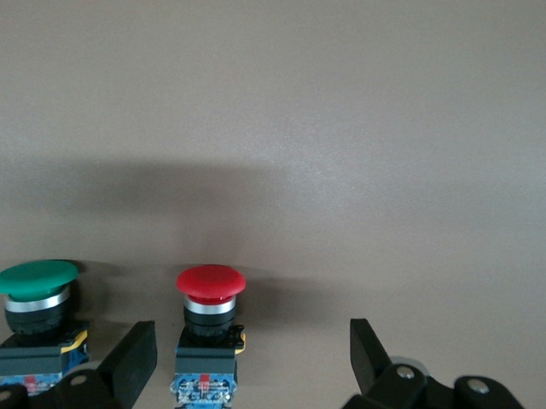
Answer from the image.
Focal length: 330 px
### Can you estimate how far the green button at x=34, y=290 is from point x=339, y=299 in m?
0.175 metres

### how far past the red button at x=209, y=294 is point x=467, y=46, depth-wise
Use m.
0.033 metres

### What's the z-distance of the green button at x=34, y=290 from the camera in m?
0.170 metres

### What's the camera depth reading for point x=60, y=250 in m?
0.196 metres

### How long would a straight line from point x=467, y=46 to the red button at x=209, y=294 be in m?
0.221 metres

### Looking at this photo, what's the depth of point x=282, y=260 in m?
0.212 metres

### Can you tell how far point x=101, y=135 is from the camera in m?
0.192 metres

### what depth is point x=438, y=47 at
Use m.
0.208 metres

